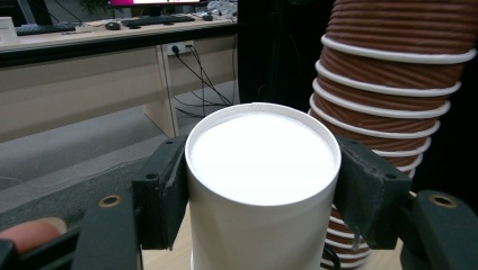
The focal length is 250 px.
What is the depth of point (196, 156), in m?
0.086
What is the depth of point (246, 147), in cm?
8.9
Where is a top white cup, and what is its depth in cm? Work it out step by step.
Pixel: (262, 169)
Endpoints: (189, 186), (335, 186)
Size in the image = 335 − 189 = 146 px
True size ≈ 4.8 cm
Depth = focal length × true size / size in the image = 250 × 4.8 / 146 = 8.2 cm
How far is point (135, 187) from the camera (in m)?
0.068
